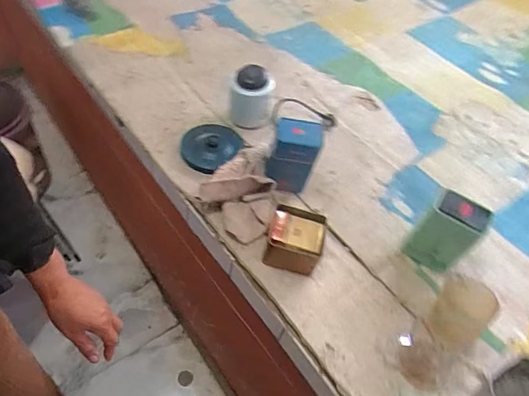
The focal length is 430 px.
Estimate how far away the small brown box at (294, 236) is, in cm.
76.8
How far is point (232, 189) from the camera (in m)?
0.799
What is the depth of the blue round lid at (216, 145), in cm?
90.7
